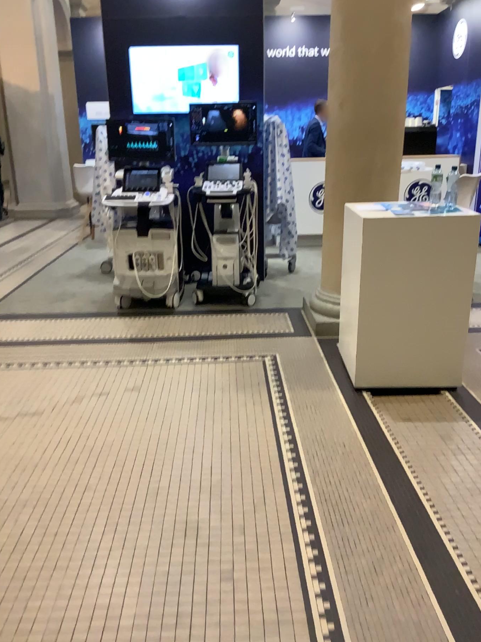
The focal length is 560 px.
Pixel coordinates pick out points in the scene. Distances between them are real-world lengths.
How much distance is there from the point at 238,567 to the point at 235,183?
3436mm

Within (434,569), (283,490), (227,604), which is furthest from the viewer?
(283,490)

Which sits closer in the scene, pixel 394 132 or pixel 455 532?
pixel 455 532

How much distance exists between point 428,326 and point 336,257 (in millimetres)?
1175

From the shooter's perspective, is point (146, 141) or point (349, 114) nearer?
point (349, 114)

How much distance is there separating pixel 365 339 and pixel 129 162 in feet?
9.00

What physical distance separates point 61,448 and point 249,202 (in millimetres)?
2816

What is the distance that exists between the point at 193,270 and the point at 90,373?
167cm

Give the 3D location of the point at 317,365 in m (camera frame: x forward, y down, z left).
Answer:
(3.62, 0.29, -0.50)

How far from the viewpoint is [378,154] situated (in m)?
3.81

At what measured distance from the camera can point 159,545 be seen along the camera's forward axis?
2.03 m

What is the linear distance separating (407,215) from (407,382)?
943 millimetres

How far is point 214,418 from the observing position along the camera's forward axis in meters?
2.97

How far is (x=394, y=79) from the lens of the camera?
3665 mm

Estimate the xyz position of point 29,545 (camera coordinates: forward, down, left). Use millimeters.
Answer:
(2042, 816, 765)

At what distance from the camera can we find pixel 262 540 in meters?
2.05

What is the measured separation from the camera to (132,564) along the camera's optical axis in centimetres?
194

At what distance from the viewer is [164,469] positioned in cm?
250

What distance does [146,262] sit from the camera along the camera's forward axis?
4.85m

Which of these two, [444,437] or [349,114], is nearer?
[444,437]

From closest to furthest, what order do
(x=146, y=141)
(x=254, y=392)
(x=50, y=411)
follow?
(x=50, y=411)
(x=254, y=392)
(x=146, y=141)

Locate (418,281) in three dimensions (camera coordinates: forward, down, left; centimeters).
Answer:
(305, -21, -96)

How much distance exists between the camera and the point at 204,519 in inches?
85.5
